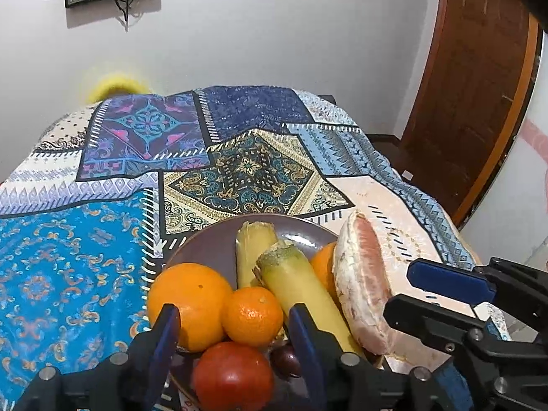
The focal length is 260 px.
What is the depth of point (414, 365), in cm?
17.2
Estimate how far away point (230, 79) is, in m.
1.085
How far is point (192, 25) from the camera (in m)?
0.809
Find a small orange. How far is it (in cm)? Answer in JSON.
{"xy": [252, 315], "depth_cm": 14.1}
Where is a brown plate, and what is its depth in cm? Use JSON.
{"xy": [289, 410], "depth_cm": 14.7}
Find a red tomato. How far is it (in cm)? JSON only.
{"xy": [234, 379], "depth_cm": 12.7}
